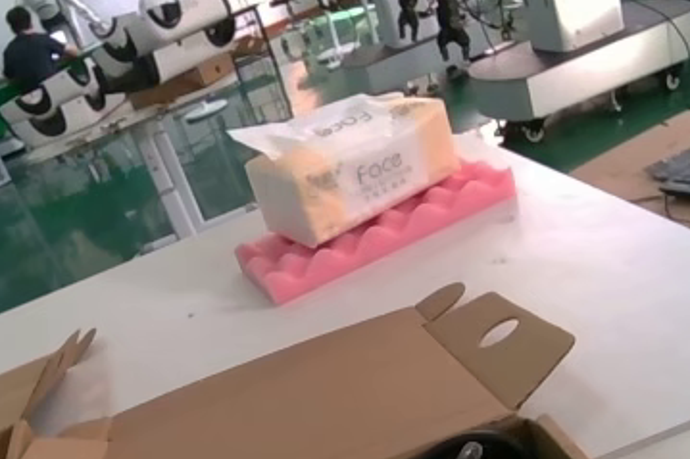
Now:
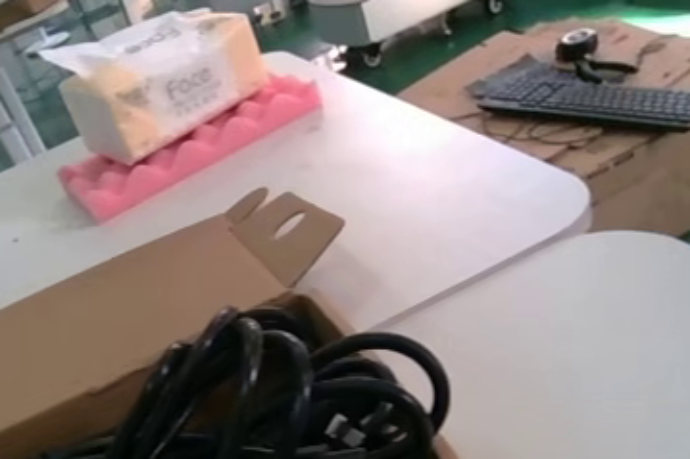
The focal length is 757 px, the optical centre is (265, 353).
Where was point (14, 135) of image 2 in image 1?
[175, 198]
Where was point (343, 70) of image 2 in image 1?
[503, 144]
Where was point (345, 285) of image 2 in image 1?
[562, 402]
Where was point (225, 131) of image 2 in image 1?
[413, 217]
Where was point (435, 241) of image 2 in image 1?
[668, 359]
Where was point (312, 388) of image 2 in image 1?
out of view
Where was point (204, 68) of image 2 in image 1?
[396, 153]
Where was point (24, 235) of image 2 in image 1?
[199, 310]
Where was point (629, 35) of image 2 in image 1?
out of view
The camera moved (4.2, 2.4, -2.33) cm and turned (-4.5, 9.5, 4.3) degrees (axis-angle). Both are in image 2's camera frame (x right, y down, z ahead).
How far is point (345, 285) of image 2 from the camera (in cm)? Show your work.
Match in image 1: (562, 402)
Lens distortion: small
With the camera's turn undone = (562, 402) rotated by (4.5, -9.5, -4.3) degrees = (425, 325)
Disparity in x = 425 − 345 = 80 px
Pixels from centre = 425 − 265 = 160 px
Depth = (focal length × move right − pixels from centre × move ahead) / disparity = (757 × 4.2 − 160 × (-2.33)) / 80 = (3179.4 − (-372.8)) / 80 = 3552.2 / 80 = 44.4 cm
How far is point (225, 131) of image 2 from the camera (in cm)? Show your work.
Match in image 1: (413, 217)
Lens distortion: small
With the camera's turn undone = (413, 217) rotated by (4.5, -9.5, -4.3) degrees = (274, 151)
Disparity in x = 274 − 225 = 49 px
Pixels from centre = 274 − 265 = 9 px
Depth = (focal length × move right − pixels from centre × move ahead) / disparity = (757 × 4.2 − 9 × (-2.33)) / 49 = (3179.4 − (-20.97)) / 49 = 3200.37 / 49 = 65.3 cm
